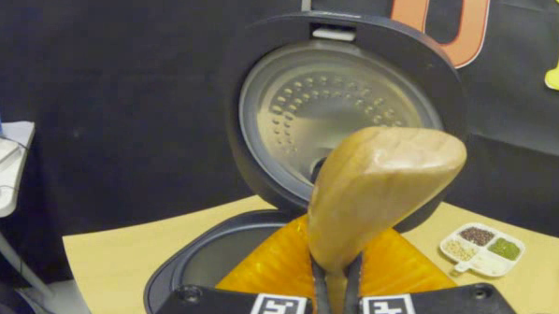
**Question:** The point at (526,273) is how far from the camera? (in inches) Just the number.
**Answer:** 15.2

**Question:** Okay, the point at (73,104) versus the point at (121,170): which one's closer to the camera?
**Answer:** point at (73,104)

**Question:** What's the depth to the point at (279,238)? (in inches) Just the number.
**Answer:** 5.0

**Question:** Which is closer: the point at (494,182), the point at (292,40)?
**Answer:** point at (292,40)

**Question:** Q: distance between the point at (279,238) and the point at (121,170)? (in inches) Just the number.
**Answer:** 43.1

